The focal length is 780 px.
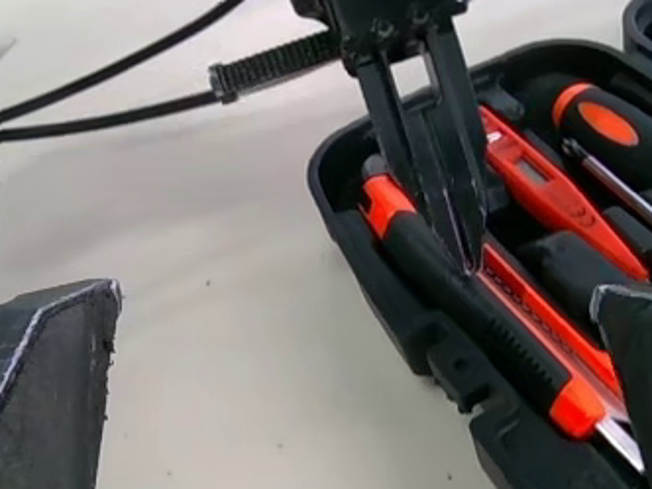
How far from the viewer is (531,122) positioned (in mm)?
313

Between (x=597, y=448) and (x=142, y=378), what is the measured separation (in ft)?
0.510

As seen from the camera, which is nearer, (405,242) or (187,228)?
(405,242)

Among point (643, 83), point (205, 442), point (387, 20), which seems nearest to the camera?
point (387, 20)

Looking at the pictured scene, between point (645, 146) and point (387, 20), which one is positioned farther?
point (645, 146)

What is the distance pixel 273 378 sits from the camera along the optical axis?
0.267m

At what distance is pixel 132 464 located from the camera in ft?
0.823

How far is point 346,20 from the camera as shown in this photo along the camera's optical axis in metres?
0.205

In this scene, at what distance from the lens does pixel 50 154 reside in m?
0.385

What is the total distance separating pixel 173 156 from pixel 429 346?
0.178 metres

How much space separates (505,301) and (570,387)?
0.035 meters

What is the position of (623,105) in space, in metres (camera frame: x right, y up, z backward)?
(0.111, 0.052, -0.295)

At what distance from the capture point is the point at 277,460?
24.4 centimetres

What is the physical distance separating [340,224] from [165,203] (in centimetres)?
10.0

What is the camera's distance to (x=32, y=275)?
0.325 meters

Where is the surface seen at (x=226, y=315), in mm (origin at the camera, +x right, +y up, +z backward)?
(-37, -27, -291)

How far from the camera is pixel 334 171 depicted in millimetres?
303

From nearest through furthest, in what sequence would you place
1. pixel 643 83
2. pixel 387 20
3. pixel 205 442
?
1. pixel 387 20
2. pixel 205 442
3. pixel 643 83

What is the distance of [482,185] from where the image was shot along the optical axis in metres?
0.231

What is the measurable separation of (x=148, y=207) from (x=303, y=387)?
12.6 cm

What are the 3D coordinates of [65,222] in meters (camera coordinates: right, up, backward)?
(-0.117, 0.010, -0.346)

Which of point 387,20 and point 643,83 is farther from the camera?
point 643,83
